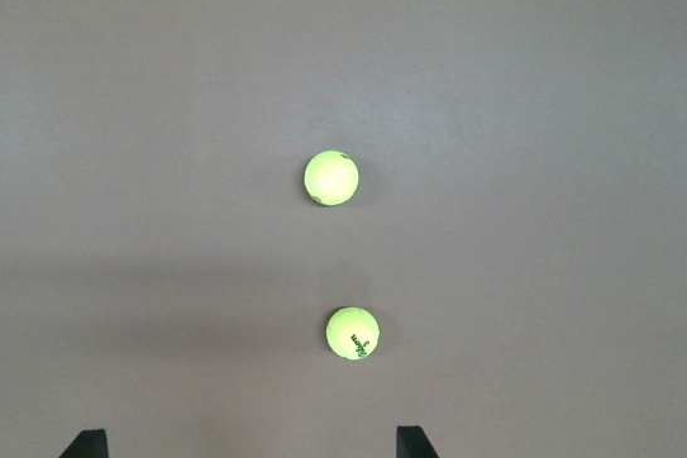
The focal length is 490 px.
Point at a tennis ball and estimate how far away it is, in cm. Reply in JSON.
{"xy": [330, 172], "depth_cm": 58.4}
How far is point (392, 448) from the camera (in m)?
0.702
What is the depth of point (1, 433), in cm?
71.9
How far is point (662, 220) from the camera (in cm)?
63.8
